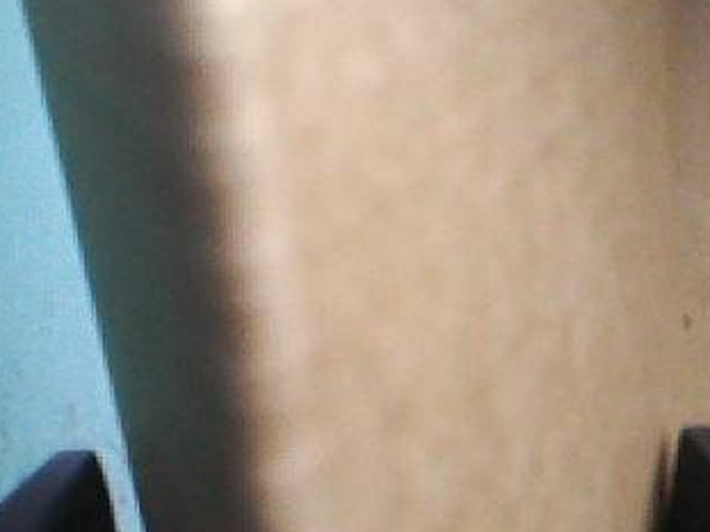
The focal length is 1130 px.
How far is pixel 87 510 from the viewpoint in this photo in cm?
10.8

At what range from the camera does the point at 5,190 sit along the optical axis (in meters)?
0.48

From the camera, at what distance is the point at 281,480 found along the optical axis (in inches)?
3.22

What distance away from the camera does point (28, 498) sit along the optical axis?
10.5 centimetres

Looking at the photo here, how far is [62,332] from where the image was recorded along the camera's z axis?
0.45 meters

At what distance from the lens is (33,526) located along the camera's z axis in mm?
99

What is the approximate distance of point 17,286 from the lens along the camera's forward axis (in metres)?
0.45

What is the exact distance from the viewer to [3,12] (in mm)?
530
